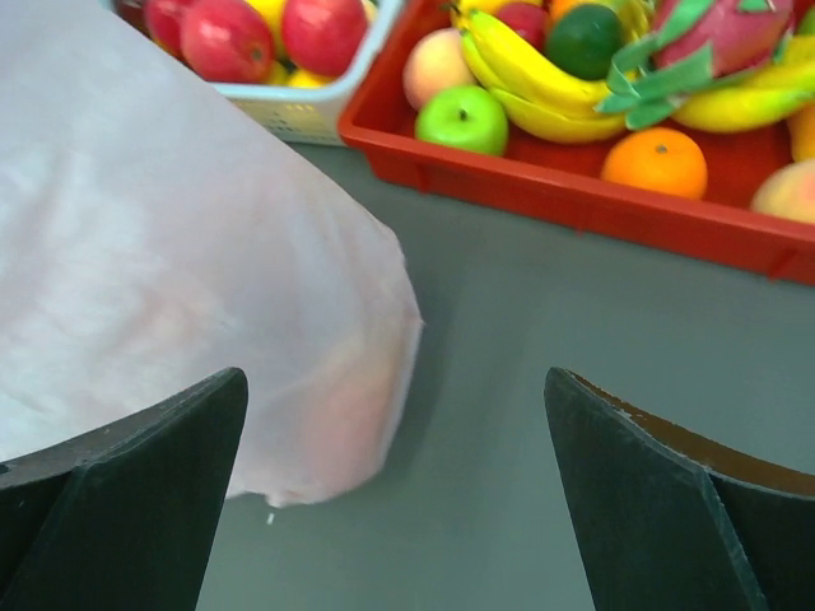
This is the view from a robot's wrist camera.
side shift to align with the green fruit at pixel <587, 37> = Right 15.1 cm
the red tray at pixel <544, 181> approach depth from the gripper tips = 22.7 cm
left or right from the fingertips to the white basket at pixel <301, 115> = Left
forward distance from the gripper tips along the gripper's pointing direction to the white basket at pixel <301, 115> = 35.6 cm
